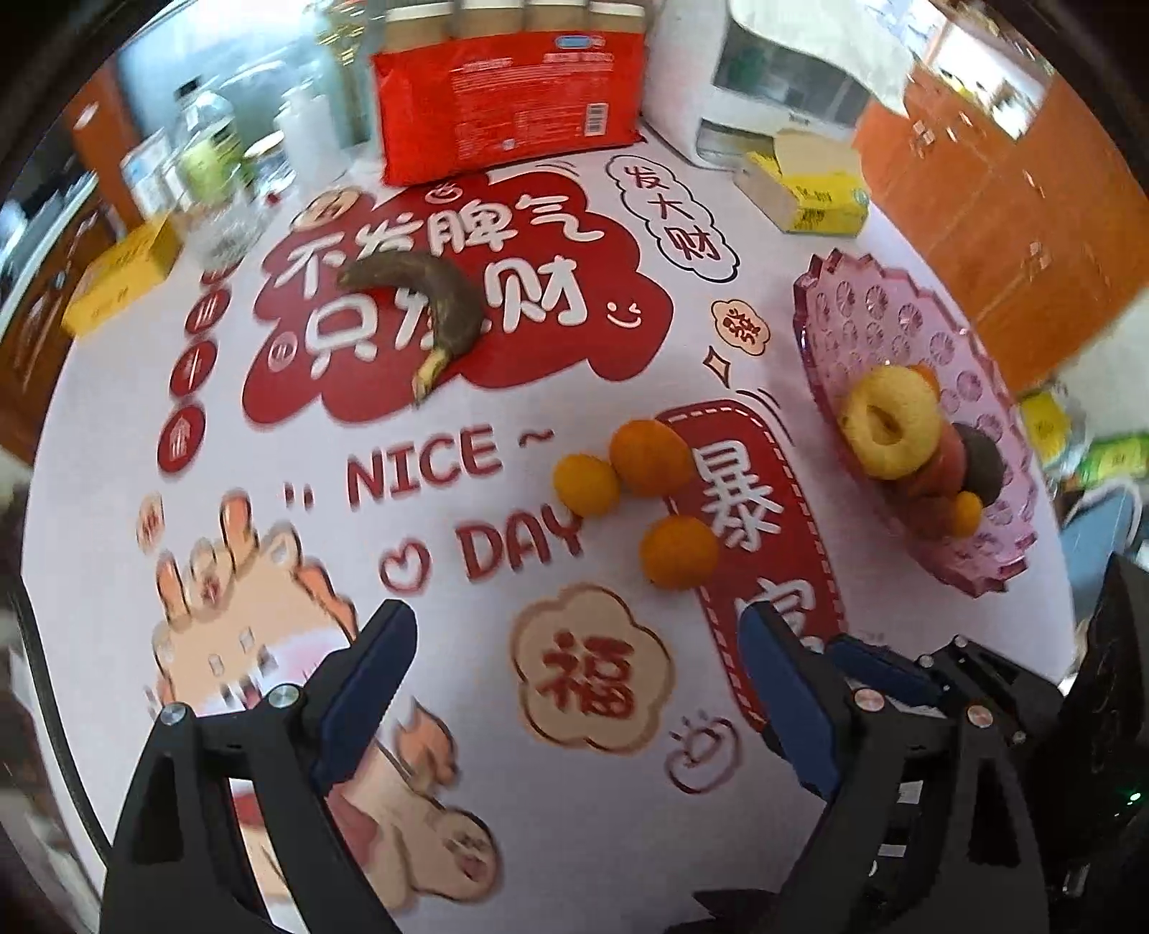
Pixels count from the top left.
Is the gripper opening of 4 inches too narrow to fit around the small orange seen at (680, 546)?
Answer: no
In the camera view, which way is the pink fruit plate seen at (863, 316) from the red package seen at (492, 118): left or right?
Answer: right
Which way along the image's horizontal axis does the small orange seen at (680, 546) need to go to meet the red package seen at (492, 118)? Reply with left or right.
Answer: left
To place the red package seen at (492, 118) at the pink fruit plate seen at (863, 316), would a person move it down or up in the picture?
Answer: down
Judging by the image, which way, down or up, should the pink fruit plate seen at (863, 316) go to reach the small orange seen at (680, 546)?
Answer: down
